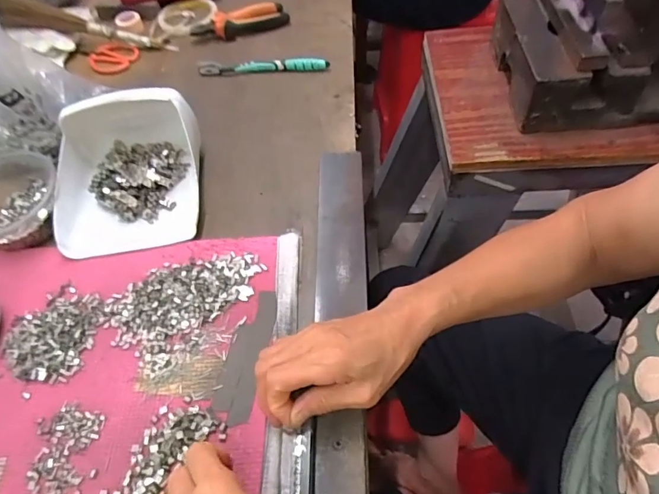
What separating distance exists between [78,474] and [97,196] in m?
0.295

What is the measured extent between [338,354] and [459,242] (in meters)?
0.431

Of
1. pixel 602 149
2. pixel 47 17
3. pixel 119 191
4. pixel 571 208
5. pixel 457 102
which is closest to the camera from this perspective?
pixel 571 208

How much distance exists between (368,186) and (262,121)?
886 mm

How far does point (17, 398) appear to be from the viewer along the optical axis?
392 mm

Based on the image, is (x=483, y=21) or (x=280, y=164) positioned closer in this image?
(x=280, y=164)

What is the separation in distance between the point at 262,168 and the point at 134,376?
0.886 ft

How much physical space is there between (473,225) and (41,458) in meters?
0.573

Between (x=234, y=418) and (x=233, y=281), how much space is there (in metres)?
0.128

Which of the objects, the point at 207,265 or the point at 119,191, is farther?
the point at 119,191

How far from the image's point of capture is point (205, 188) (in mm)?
525

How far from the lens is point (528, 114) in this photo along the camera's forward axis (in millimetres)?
560

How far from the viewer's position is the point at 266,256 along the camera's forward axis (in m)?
0.456

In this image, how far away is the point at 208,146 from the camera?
57.2 centimetres

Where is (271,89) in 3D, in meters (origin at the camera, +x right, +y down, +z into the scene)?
(-0.080, -0.216, 0.623)

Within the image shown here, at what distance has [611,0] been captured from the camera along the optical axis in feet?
1.609

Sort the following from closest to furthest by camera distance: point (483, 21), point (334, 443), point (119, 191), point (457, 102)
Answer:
point (334, 443) < point (119, 191) < point (457, 102) < point (483, 21)

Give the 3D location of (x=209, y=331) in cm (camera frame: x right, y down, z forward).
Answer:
(-10.9, 7.6, 41.4)

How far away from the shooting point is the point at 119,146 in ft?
1.804

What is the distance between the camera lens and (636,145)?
556 millimetres

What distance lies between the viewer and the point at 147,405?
0.382m

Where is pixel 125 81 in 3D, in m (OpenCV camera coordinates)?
(-0.297, -0.242, 0.664)
